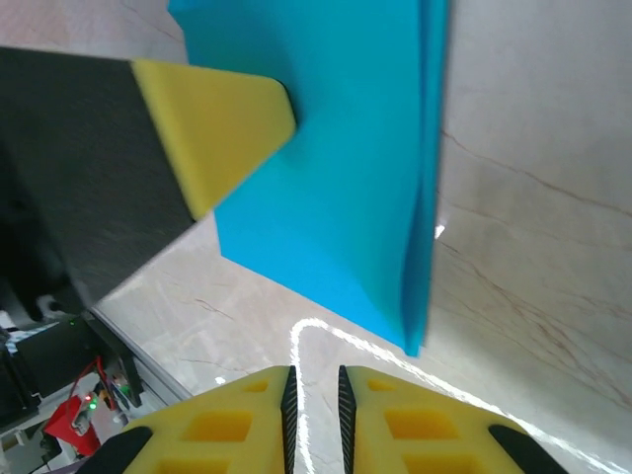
more distant of the surface at (x=619, y=337) / the surface at (x=118, y=390) ... the surface at (x=118, y=390)
the surface at (x=464, y=187) depth ... 8 cm
the surface at (x=628, y=272) depth value ... 7 cm
estimated depth of the surface at (x=75, y=196) ... 8 cm
